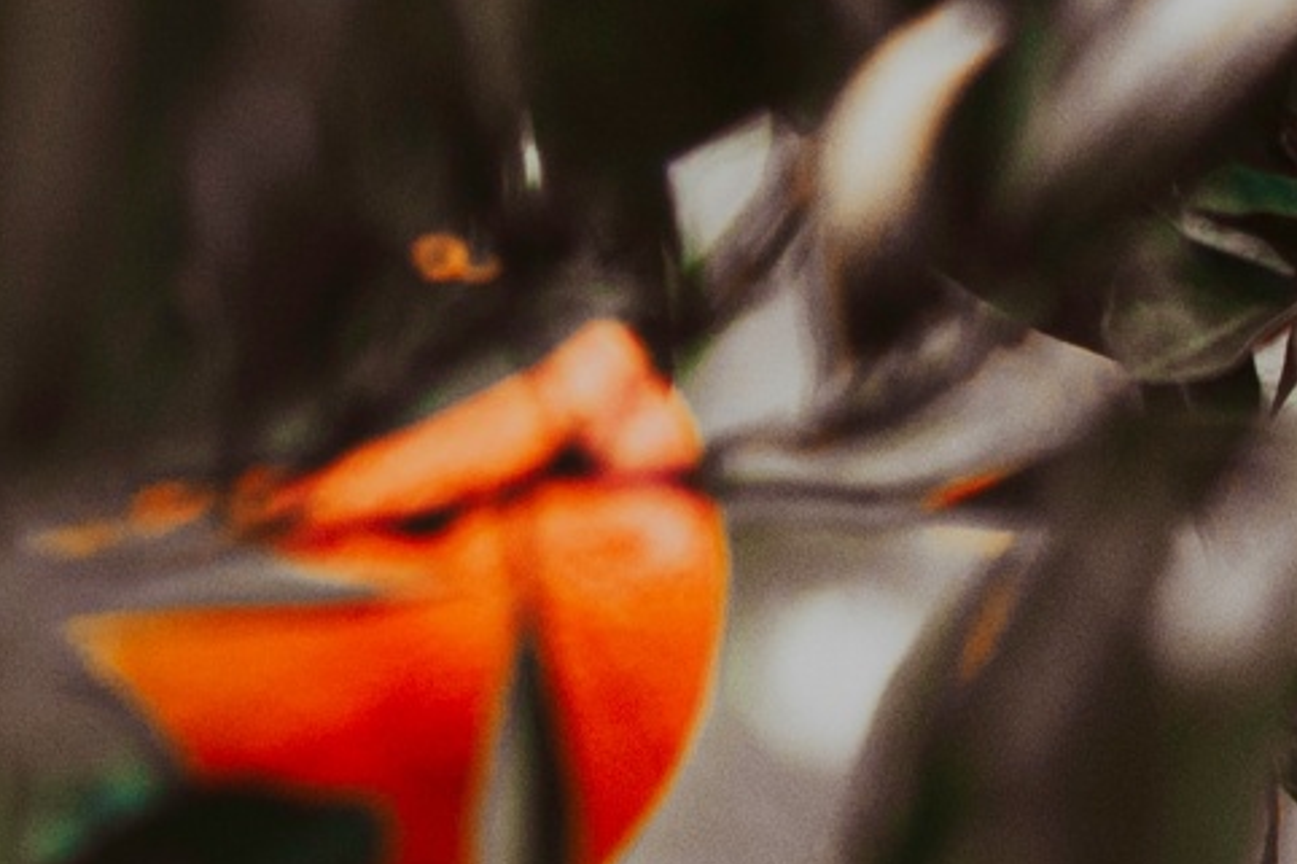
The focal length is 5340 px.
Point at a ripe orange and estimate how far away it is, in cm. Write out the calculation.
Location: (450, 631)
Opposite edges: (208, 784), (690, 426)
Span in the image = √((690 − 208)² + (784 − 426)²) = 600 px
Actual span ≈ 5.8 cm
Distance = focal length × actual span / span in the image = 5340 × 5.8 / 600 = 51.6 cm
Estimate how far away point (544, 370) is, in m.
0.489
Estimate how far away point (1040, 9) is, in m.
0.480
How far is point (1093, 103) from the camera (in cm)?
47.5
